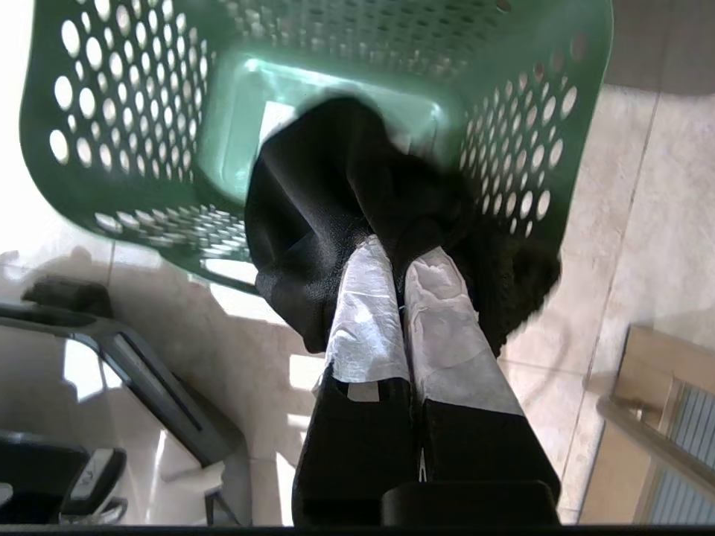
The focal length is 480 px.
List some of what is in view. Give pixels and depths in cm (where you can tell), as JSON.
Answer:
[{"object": "black garment", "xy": [324, 193]}, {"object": "basket", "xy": [124, 112], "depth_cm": 42.9}]

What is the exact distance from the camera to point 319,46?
0.565 m

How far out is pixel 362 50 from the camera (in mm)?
549

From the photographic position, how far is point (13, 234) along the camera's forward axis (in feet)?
2.046

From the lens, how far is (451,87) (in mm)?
575

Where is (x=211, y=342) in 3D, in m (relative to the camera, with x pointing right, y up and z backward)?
(-0.193, -0.098, -0.641)

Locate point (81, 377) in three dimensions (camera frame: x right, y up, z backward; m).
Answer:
(-0.229, -0.090, -0.402)

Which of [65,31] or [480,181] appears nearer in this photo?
[65,31]

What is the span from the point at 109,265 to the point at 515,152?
51.1 centimetres

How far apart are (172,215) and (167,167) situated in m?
0.079

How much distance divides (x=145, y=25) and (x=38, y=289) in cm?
30.8

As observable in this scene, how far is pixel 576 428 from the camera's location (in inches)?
26.73

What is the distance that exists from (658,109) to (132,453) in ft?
2.354

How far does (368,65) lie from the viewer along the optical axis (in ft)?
1.909

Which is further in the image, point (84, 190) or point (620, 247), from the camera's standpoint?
point (620, 247)

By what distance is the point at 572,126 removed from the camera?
13.90 inches

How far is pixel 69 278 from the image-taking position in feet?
2.063

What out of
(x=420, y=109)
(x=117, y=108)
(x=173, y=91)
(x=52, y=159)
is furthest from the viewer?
(x=420, y=109)
